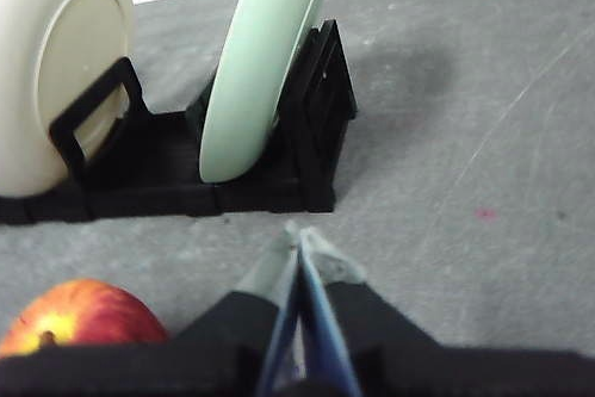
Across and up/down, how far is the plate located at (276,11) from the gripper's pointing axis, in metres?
Left by 0.011 metres / up by 0.037 metres.
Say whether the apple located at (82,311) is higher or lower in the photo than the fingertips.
Lower.
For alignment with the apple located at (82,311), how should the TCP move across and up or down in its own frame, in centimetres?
Left by 9.0 centimetres / down by 7.6 centimetres.
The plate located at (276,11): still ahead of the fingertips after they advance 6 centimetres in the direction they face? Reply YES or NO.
YES.
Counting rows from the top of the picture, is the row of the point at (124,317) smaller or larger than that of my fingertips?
Larger.
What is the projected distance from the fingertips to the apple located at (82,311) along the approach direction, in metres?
0.067 metres.
